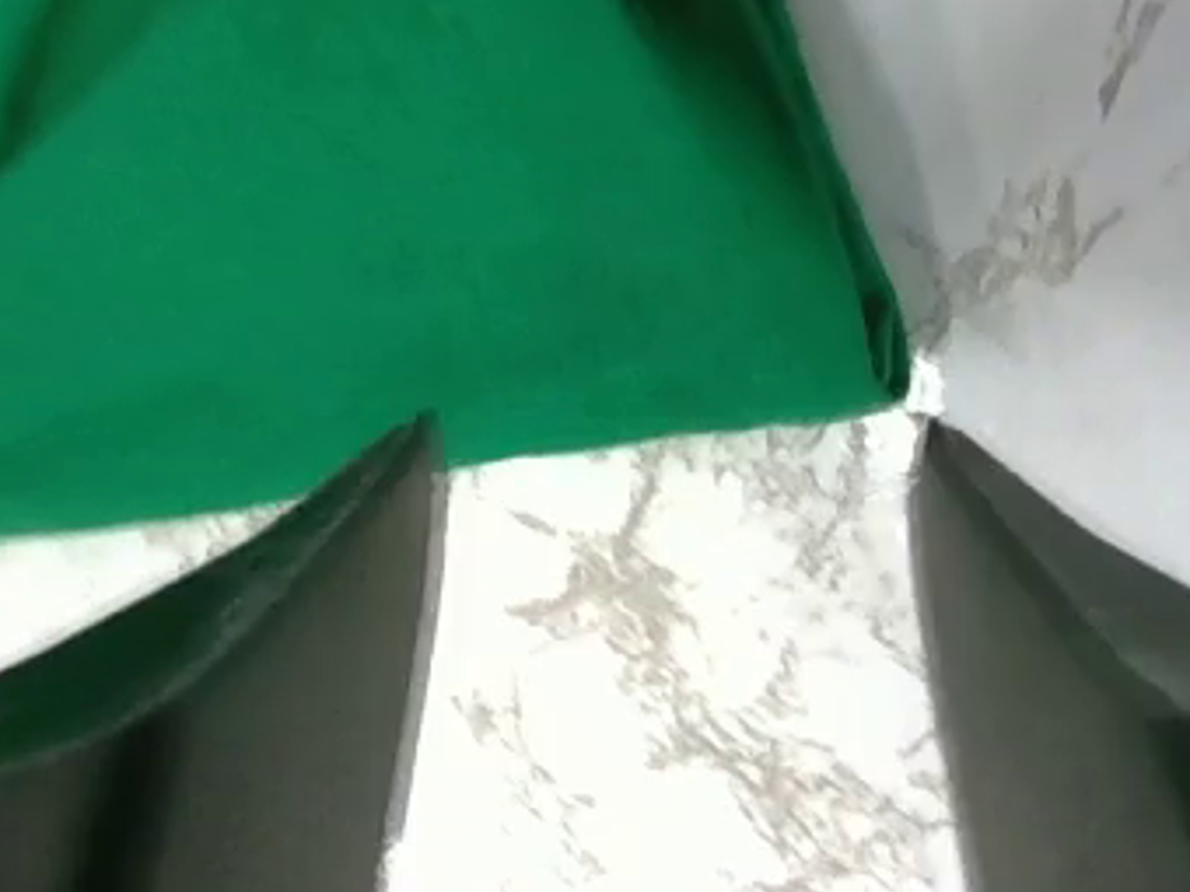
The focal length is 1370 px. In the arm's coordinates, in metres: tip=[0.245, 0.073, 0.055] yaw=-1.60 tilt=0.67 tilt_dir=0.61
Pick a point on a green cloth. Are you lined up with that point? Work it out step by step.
Green cloth: pixel (187, 33)
Spot straight below the gripper: (804, 327)
Error right in the image ~ -0.102 m
Error up in the image ~ 0.033 m
Image right, in the arm's axes = (cos(yaw), sin(yaw)) = (cos(-1.60), sin(-1.60)) = (-0.029, -1.000)
Image up, in the arm's axes = (-sin(yaw), cos(yaw)) = (1.000, -0.029)
Move = error right * image right + error up * image up = -0.102 * (-0.029, -1.000) + 0.033 * (1.000, -0.029) = (0.036, 0.101) m
Goal = tip + move = (0.245, 0.073) + (0.036, 0.101) = (0.281, 0.174) m
Length of the move = sqrt(0.036**2 + 0.101**2) = 0.107 m
Lined up (within 0.02 m)? 0.107 >= 0.02, so no
